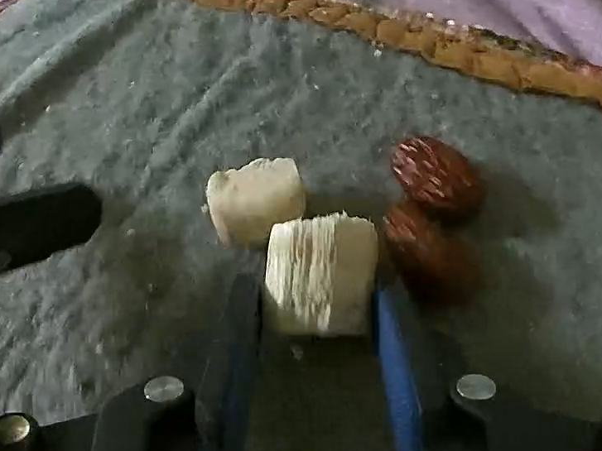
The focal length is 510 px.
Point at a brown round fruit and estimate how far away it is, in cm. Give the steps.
Position in the image: (434, 174)
Edge pixels: (395, 146), (479, 207)
Apparent span = √((479 - 395)² + (207 - 146)²) = 104 px
True span ≈ 3.0 cm
Depth = focal length · true span / apparent span = 510 · 3.0 / 104 = 14.7 cm
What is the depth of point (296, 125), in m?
0.171
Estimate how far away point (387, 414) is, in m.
0.114
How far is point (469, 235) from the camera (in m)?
0.138
